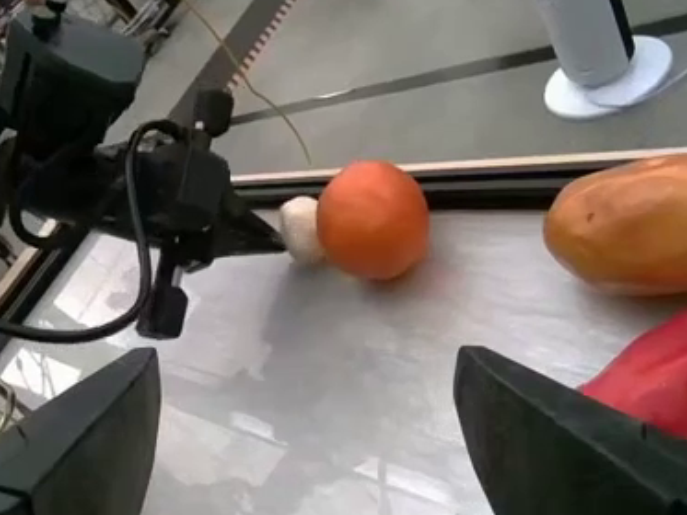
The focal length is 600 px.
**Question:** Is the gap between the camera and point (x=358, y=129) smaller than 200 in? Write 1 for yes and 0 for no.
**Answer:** 1

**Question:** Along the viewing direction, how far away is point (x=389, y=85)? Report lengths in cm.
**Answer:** 231.1 cm

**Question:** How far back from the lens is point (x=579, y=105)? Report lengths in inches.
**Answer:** 66.9 in

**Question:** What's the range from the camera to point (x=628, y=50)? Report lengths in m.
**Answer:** 1.660 m

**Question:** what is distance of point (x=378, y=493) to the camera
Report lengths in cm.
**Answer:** 30.9 cm

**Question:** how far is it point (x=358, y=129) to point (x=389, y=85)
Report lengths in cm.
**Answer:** 22.3 cm

